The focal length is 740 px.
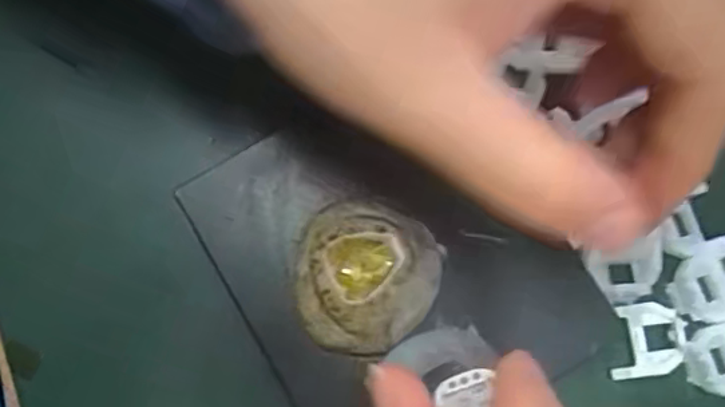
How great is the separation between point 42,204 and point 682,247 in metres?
0.23

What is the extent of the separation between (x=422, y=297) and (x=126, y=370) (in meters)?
0.11

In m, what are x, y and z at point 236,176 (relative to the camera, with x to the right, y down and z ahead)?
(-0.038, -0.008, 0.221)

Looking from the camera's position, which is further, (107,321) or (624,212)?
(107,321)

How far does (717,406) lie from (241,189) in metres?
0.16

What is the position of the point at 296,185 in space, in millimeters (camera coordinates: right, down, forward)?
(-20, -5, 218)

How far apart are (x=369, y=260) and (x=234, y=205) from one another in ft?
0.15

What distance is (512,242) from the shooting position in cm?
21.7

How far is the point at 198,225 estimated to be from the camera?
220mm

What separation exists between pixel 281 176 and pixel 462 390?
0.275 feet

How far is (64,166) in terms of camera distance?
0.908 feet

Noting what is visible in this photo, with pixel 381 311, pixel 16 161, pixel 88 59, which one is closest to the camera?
pixel 381 311

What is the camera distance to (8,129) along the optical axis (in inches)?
10.92

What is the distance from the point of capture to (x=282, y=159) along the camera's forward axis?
22.0 centimetres

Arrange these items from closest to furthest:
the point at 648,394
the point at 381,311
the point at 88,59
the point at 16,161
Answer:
the point at 381,311
the point at 648,394
the point at 88,59
the point at 16,161

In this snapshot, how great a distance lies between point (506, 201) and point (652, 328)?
99 millimetres

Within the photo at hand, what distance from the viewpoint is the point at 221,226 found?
218mm

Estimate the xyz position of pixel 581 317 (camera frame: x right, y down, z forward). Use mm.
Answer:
(63, 33, 213)

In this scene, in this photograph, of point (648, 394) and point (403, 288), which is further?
point (648, 394)

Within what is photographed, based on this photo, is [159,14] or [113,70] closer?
[159,14]

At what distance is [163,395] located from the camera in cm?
24.6

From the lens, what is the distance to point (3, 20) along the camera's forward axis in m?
0.26

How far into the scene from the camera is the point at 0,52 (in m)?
0.27
